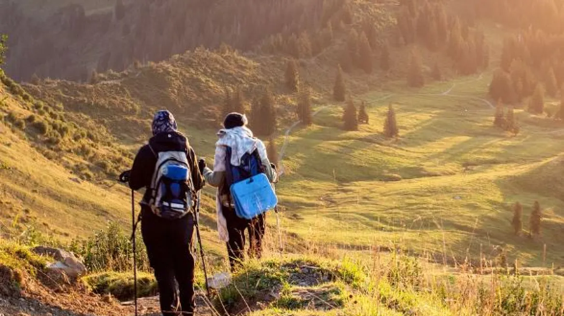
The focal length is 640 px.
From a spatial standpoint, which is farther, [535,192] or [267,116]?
[267,116]

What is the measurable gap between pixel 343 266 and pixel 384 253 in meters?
3.19

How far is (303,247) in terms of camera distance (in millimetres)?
11711

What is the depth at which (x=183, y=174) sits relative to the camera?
8.30 meters

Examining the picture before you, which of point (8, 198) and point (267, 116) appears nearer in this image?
point (8, 198)

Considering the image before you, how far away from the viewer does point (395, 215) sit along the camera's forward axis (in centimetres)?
5384

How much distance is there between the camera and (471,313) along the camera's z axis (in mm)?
7824

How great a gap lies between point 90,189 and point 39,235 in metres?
21.6

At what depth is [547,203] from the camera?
63938 millimetres

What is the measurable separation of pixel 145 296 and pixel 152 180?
12.0 ft

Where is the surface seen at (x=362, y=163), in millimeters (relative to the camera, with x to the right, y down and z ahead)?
(9277, 582, 73875)

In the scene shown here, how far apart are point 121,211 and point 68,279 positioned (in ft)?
85.0

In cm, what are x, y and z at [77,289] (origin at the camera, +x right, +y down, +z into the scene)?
(-326, 210, 1026)

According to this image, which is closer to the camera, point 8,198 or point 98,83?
point 8,198

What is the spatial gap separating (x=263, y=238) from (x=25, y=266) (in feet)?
12.3

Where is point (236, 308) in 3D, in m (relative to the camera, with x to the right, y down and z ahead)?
(-0.63, 2.10, 8.98)

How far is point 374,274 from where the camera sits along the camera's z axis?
8.83m

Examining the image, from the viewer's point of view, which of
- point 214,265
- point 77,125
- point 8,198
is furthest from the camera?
point 77,125

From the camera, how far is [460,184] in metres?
65.3

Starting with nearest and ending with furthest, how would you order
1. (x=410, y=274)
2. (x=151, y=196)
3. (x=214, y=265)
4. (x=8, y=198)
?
(x=151, y=196) → (x=410, y=274) → (x=214, y=265) → (x=8, y=198)

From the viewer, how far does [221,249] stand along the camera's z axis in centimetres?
3416

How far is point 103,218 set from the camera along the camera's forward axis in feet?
107

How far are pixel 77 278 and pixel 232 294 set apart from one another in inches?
116
